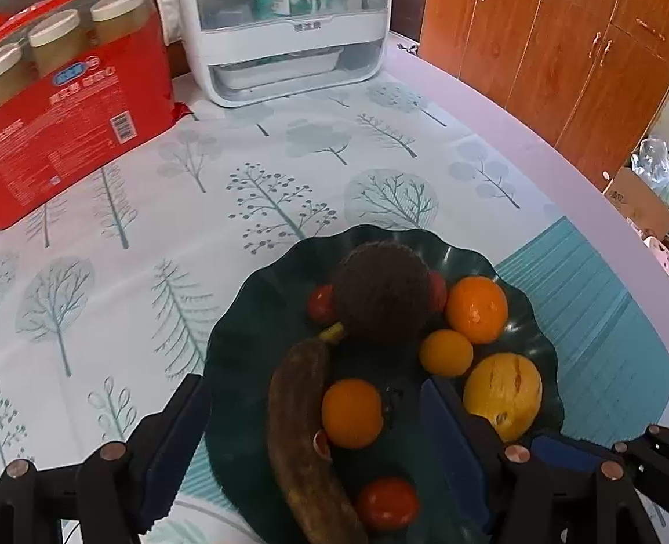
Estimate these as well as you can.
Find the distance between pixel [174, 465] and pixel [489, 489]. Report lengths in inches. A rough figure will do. 3
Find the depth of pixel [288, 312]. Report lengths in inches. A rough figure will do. 10
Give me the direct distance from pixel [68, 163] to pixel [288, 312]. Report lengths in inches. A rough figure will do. 12
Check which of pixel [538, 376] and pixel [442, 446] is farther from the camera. pixel [538, 376]
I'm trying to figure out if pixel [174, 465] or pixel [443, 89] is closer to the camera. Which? pixel [174, 465]
